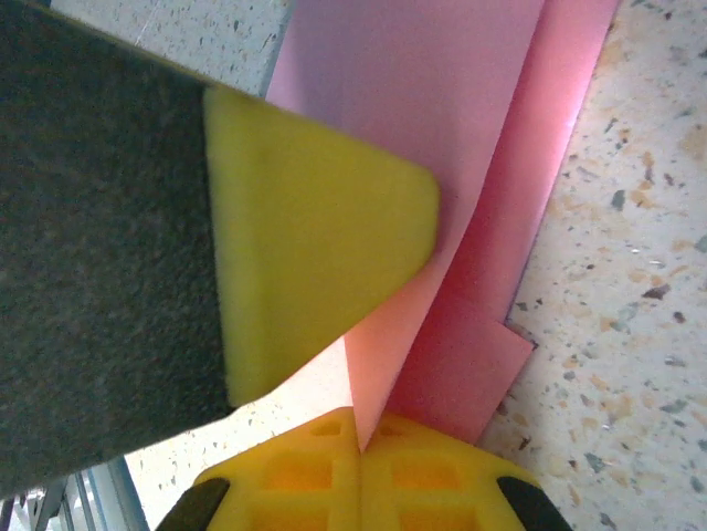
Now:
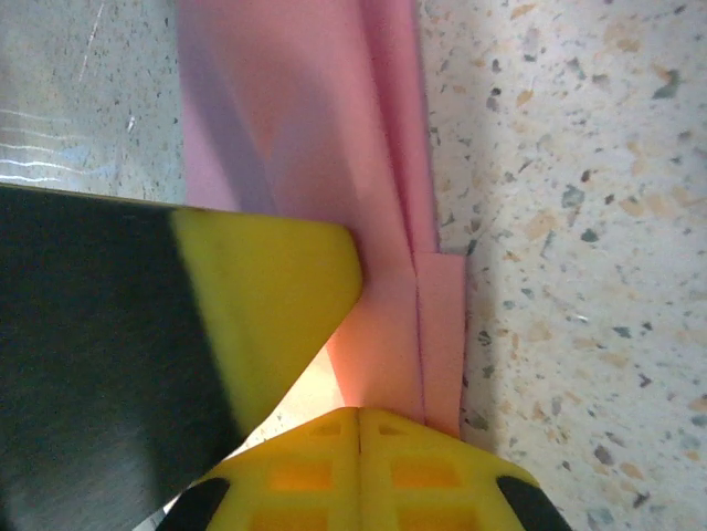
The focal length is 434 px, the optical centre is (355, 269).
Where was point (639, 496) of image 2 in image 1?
[523, 440]
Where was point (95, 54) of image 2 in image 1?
hidden
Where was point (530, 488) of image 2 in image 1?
on the gripper
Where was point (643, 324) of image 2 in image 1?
[537, 300]
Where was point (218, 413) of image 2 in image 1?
moved
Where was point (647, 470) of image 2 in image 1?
[531, 418]
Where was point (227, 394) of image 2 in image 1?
moved
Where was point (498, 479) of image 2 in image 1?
on the gripper
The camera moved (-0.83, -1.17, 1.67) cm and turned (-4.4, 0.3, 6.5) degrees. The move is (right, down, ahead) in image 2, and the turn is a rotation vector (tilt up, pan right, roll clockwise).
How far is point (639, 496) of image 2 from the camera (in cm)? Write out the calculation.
Same point in image 1: (523, 440)
Lens distortion: small
With the camera's turn undone = (523, 440) rotated by (4.4, -0.3, -6.5) degrees = (532, 383)
Shift in y = 383 - 496 = -113 px
Pixels from centre = 383 - 269 = 114 px
Depth = (focal length * move down - pixels from centre * move ahead) / shift = (434 * (-1.17) - 114 * 1.67) / (-113) = (-507.78 - 190.38) / (-113) = -698.16 / (-113) = 6.2 cm
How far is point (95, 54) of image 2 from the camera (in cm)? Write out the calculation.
Same point in image 1: hidden, so can't triangulate
Estimated depth ~ 20.5 cm
